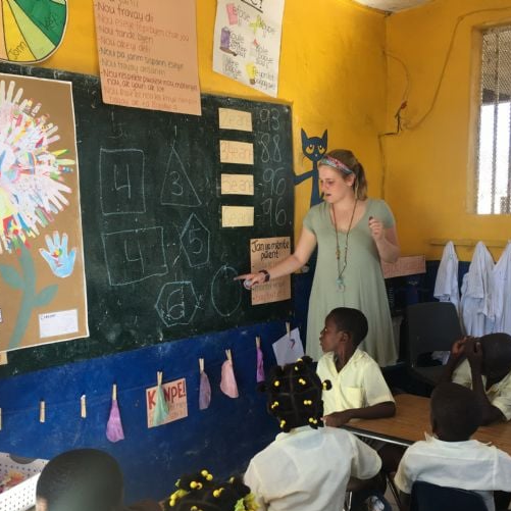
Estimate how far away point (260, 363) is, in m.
3.82
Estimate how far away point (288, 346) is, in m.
3.99
